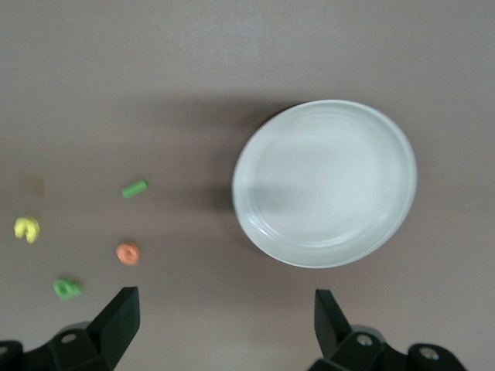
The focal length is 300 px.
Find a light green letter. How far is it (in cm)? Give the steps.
Pixel: (67, 289)
Edge pixels: (53, 288), (81, 288)
Apparent span = 81 − 53 = 28 px
True span ≈ 3.6 cm
Distance from the camera = focal length × true span ÷ apparent span = 300 × 3.6 ÷ 28 = 38.6 cm
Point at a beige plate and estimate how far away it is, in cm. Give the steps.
Pixel: (325, 183)
Edge pixels: (232, 183), (416, 183)
Apparent span = 416 − 232 = 184 px
True span ≈ 20.1 cm
Distance from the camera = focal length × true span ÷ apparent span = 300 × 20.1 ÷ 184 = 32.8 cm
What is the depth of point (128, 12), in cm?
28.8
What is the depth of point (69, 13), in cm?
28.8
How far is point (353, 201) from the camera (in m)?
0.35
